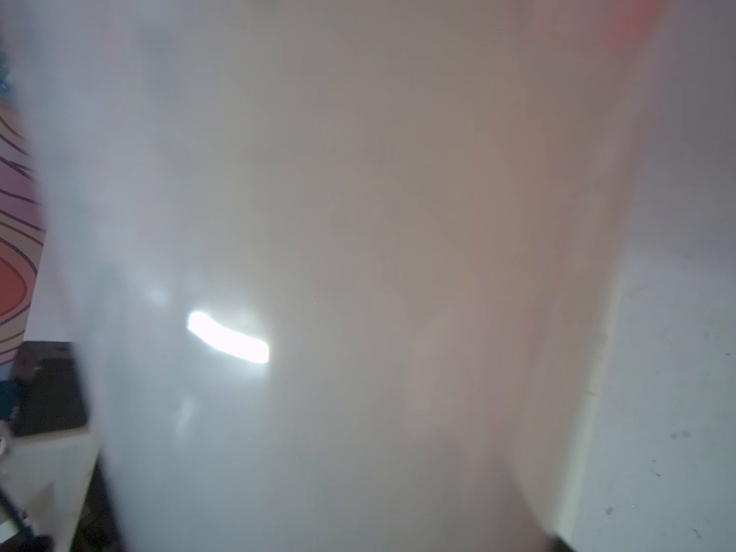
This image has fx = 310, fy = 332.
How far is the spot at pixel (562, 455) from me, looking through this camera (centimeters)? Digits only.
20.9

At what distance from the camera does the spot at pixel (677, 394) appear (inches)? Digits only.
7.7

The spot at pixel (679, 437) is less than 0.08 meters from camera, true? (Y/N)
N

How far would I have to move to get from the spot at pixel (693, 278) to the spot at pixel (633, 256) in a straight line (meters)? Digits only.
0.031

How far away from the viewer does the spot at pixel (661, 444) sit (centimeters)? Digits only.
19.7

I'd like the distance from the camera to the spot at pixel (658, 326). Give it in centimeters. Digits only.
20.1

